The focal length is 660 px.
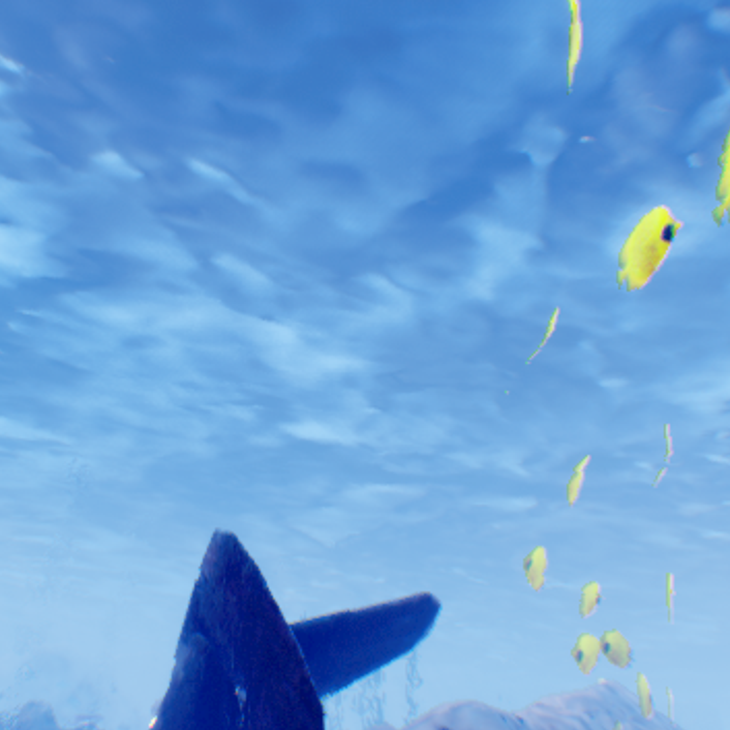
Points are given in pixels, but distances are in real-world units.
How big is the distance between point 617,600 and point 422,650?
23.0m

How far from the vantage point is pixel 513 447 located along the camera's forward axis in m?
22.9

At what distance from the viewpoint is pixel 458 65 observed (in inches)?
436

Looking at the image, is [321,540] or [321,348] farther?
[321,540]

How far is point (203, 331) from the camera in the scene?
1777 cm

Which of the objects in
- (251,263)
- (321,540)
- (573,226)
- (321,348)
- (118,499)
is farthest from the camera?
(321,540)

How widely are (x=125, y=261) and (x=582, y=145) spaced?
10018mm

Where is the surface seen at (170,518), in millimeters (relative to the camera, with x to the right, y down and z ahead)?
(-9809, 7654, 31913)

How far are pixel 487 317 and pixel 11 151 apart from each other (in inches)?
449

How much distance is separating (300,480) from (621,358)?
13.2m

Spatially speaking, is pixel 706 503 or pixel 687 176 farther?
pixel 706 503

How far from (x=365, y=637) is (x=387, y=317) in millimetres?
10984

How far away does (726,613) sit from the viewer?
37.9m

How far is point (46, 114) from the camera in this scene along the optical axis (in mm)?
11709

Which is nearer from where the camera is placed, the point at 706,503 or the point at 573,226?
the point at 573,226

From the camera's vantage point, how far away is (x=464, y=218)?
45.9 feet

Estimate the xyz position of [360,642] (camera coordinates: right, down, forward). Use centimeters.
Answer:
(-9, 276, 671)

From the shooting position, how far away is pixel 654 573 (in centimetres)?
3327

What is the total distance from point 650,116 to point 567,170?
1.51 m

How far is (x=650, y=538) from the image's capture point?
96.2 feet

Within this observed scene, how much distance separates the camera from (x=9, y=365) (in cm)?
1976

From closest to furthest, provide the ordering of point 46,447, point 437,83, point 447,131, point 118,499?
1. point 437,83
2. point 447,131
3. point 46,447
4. point 118,499

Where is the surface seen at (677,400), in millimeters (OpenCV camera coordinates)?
(8208, 945, 19815)
